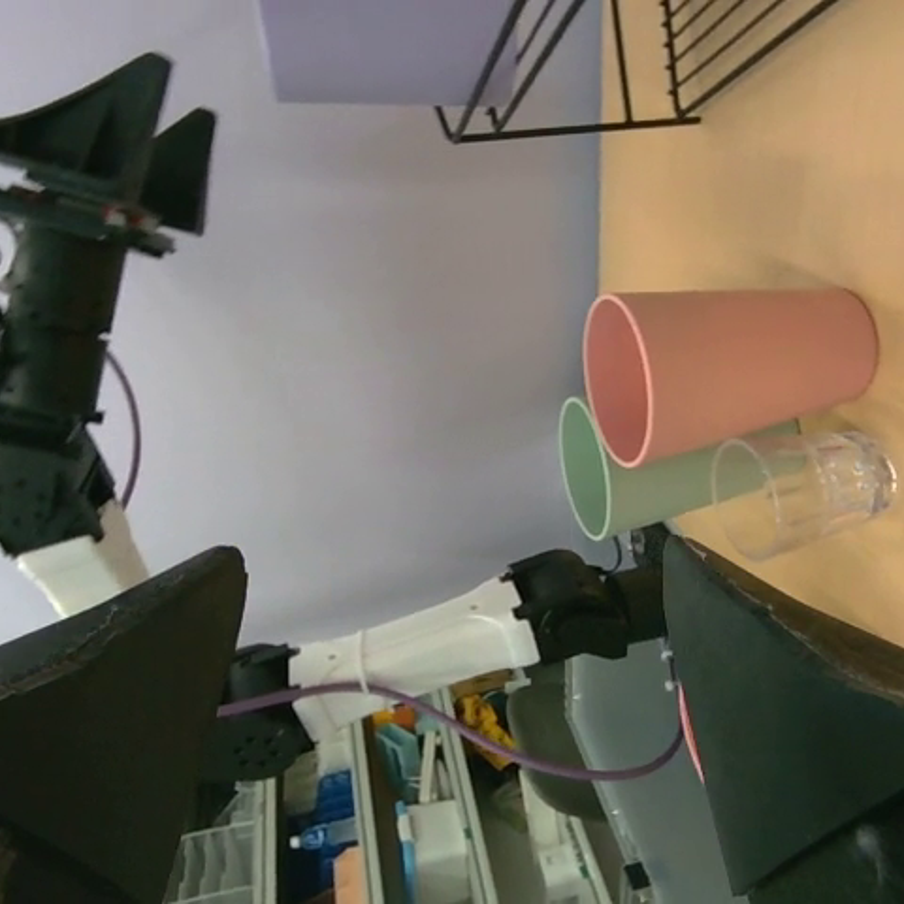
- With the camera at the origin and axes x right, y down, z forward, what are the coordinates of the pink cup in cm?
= (9.4, -3.8, 32.9)
